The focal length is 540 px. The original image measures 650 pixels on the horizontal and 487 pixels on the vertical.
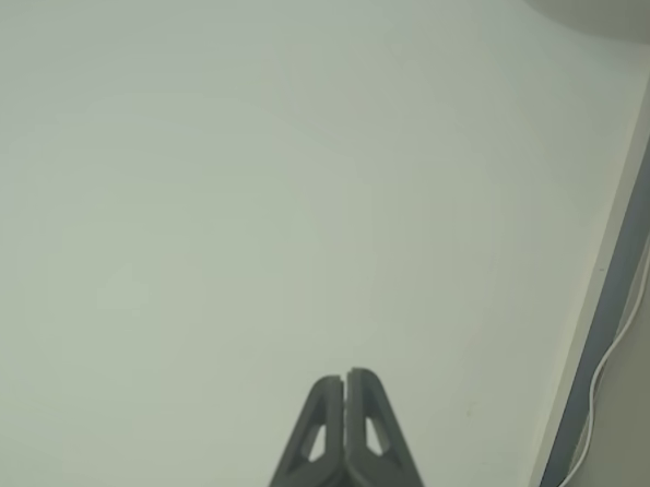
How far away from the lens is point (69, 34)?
0.639 m

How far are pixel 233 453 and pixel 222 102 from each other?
1.750 feet

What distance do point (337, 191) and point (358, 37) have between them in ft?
0.585

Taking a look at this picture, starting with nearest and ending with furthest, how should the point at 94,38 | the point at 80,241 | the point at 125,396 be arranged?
1. the point at 94,38
2. the point at 80,241
3. the point at 125,396

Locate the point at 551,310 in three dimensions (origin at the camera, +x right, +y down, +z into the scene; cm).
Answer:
(34.7, 10.2, 81.6)

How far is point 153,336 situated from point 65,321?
11.8 cm

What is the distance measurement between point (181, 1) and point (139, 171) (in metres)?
0.195

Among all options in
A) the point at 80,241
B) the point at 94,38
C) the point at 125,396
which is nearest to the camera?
the point at 94,38

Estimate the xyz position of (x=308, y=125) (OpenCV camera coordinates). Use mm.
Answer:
(-20, -142, 696)

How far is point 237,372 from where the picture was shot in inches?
31.40

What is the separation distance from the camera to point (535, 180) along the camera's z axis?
74.9 cm

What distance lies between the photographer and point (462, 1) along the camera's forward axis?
671 millimetres

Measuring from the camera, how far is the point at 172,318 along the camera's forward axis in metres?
0.761

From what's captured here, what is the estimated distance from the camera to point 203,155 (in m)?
0.695

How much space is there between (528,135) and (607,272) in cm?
24.8

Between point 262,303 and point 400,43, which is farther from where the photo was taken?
point 262,303

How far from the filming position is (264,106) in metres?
0.685

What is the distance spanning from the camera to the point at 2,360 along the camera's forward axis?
2.491 ft

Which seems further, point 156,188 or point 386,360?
point 386,360

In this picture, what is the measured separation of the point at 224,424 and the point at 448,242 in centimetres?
44.2

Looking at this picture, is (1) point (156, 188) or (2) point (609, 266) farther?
(2) point (609, 266)

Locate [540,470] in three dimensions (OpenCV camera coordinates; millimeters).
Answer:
(388, 405, 909)

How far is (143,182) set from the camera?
699 millimetres
